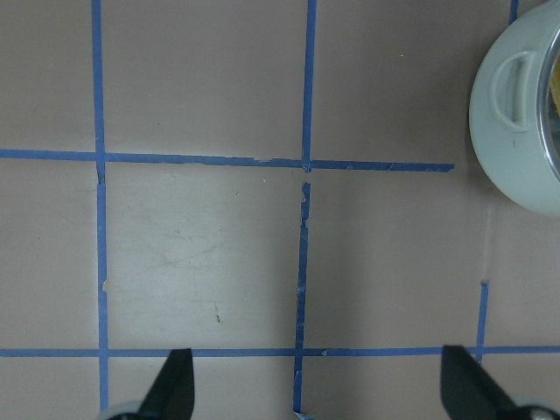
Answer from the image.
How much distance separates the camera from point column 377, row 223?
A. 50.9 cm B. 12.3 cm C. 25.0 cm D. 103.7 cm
A. 50.9 cm
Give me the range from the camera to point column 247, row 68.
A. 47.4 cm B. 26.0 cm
A. 47.4 cm
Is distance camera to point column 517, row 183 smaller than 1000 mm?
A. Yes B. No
A. Yes
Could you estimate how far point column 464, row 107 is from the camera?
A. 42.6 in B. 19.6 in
B. 19.6 in
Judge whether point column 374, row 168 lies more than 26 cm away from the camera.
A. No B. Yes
B. Yes
